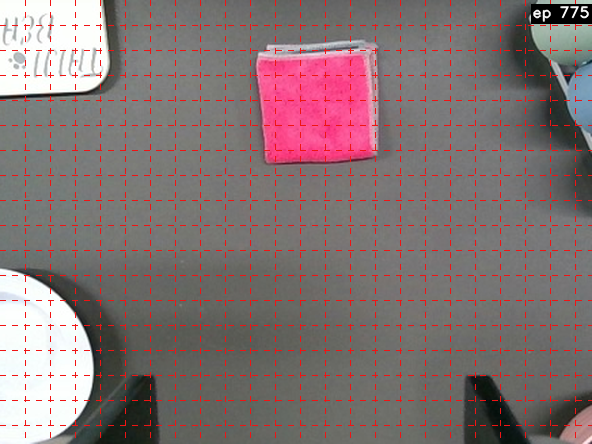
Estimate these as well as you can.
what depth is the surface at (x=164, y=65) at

Approximately 22.8 inches

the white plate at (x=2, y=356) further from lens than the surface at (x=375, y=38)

Yep

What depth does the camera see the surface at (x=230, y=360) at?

Approximately 25.0 inches

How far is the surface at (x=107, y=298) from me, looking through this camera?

Approximately 25.3 inches

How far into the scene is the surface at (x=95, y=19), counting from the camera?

Approximately 22.7 inches

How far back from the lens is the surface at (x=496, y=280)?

Approximately 22.6 inches

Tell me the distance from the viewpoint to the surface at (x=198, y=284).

Approximately 24.5 inches

